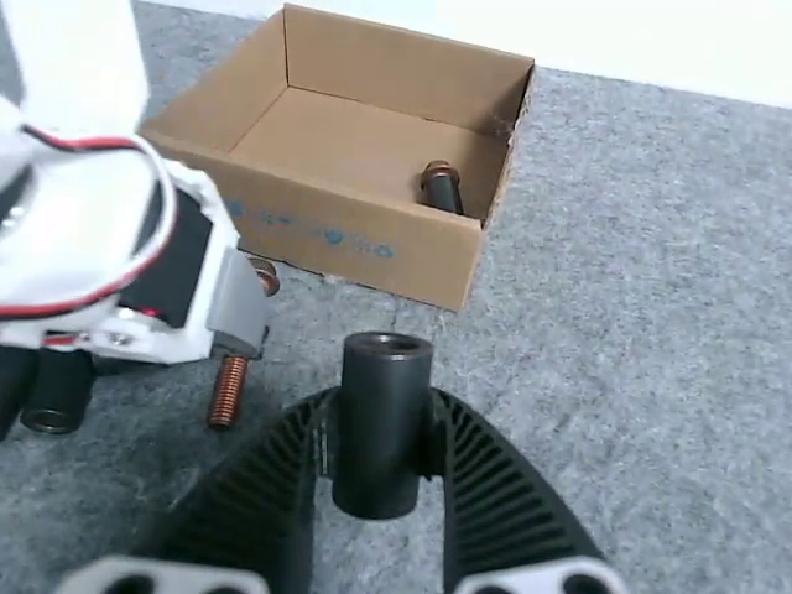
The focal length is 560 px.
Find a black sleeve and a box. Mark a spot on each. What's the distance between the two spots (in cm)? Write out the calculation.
Black sleeve: pixel (381, 415), depth ≈ 11.6 cm
Box: pixel (373, 241), depth ≈ 23.1 cm
Offset in the image plane ≈ 4.9 cm
Depth offset = 23.1 - 11.6 = 11.5 cm
Distance = √(offset in the image plane² + depth offset²) = √(4.9² + 11.5²) = 12.5 cm
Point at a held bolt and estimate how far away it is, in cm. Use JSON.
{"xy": [232, 387], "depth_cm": 20.8}
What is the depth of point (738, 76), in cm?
39.6
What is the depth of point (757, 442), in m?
0.220
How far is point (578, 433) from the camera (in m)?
0.215
